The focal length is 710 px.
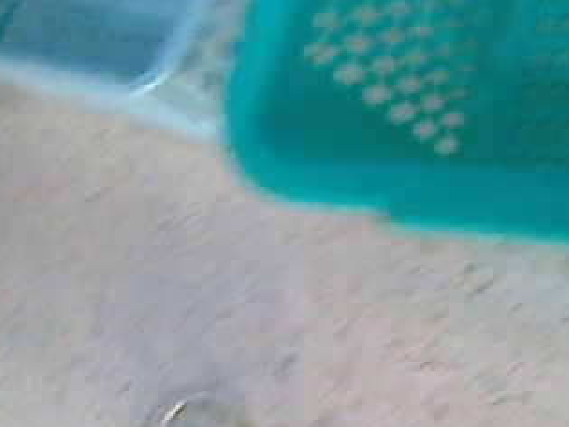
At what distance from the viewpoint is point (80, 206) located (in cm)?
40.7

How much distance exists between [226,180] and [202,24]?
0.094 meters

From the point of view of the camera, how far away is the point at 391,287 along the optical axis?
0.914 ft

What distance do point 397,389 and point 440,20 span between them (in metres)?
0.137

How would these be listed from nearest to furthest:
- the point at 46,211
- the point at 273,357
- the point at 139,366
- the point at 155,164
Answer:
the point at 273,357 → the point at 139,366 → the point at 155,164 → the point at 46,211

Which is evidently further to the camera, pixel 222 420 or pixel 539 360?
pixel 222 420

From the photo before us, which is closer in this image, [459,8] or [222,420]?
[459,8]

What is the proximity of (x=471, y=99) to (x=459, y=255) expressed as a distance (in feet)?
0.195

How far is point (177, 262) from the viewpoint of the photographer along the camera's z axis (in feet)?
1.151

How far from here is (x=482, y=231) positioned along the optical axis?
0.153 metres

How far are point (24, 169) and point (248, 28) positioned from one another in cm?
28.0

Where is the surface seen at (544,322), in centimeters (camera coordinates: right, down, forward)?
(9.1, 3.8, 23.8)

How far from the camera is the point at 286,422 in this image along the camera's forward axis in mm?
284

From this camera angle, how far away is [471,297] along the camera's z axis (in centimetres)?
25.8

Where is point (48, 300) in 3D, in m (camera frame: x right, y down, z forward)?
(-0.126, 0.048, 0.396)

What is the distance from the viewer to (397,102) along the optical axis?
0.244 meters

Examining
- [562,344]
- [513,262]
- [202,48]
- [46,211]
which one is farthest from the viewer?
[46,211]

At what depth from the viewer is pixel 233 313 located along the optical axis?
0.320 meters

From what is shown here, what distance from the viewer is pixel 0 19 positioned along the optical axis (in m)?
0.504

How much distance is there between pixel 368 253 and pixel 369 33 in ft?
0.305

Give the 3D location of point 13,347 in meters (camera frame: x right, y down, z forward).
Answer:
(-0.147, 0.074, 0.400)

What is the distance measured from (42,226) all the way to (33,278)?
31 millimetres

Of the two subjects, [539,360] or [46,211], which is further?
[46,211]
